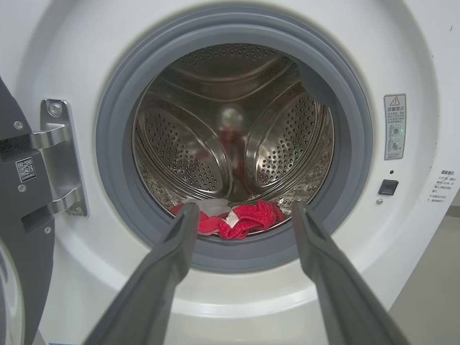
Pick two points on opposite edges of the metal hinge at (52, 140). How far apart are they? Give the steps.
Physical size: about 12.0 cm
Endpoints: (45, 99), (65, 211)
Size in the image = sqrt((65 - 45)^2 + (211 - 99)^2) = 114 px
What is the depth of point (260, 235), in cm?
40.3
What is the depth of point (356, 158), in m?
0.295
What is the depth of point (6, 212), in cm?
18.9
